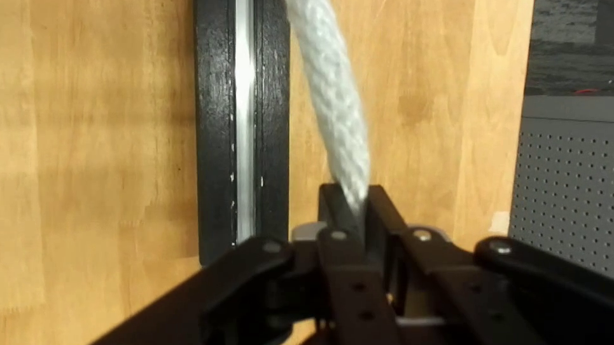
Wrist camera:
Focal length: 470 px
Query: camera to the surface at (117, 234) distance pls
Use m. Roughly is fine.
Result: 0.36 meters
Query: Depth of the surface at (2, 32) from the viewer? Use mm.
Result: 312 millimeters
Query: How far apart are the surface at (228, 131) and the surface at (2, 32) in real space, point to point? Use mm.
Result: 174 millimeters
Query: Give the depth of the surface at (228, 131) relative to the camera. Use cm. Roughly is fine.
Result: 33 centimeters
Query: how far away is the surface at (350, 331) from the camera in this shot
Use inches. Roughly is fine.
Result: 3 inches
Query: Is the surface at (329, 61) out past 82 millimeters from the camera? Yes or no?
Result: yes
